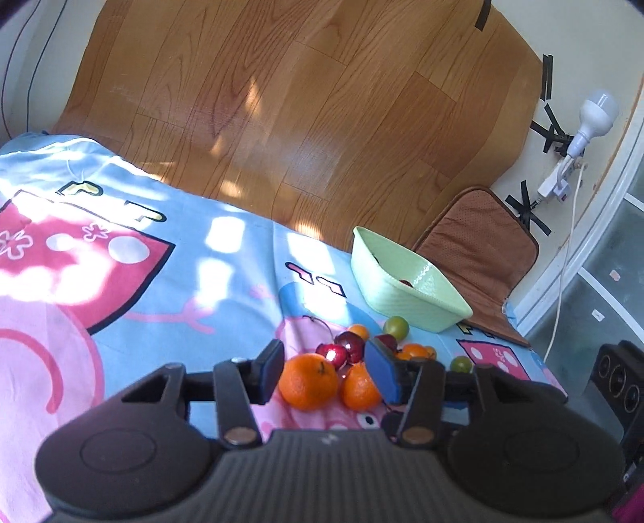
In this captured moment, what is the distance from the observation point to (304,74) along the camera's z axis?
357 mm

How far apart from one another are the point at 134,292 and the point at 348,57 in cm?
40.3

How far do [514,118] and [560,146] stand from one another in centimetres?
19.1

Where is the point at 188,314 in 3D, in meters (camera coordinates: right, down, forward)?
(-0.106, 0.029, 0.208)

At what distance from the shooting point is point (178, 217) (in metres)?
0.311

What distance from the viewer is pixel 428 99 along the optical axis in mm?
390

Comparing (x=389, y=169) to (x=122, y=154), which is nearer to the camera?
(x=122, y=154)

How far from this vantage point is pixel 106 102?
1.009 feet

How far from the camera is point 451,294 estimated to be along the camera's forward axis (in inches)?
17.42

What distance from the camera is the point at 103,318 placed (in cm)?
15.8

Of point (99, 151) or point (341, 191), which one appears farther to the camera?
point (341, 191)

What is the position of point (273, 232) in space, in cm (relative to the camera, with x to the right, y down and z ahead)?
(-7.5, -5.9, 39.7)

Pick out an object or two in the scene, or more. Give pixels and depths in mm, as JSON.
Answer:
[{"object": "basket", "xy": [407, 298], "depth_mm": 346}, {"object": "mandarins", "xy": [308, 380], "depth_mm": 184}, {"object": "blanket", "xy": [121, 282], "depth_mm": 190}, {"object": "brown cushion", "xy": [479, 250], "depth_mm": 592}]

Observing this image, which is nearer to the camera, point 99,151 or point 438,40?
point 99,151

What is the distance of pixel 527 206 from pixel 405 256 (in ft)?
1.174

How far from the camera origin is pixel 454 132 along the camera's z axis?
428mm

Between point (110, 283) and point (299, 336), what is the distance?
0.163 meters

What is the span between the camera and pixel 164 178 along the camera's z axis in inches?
14.53
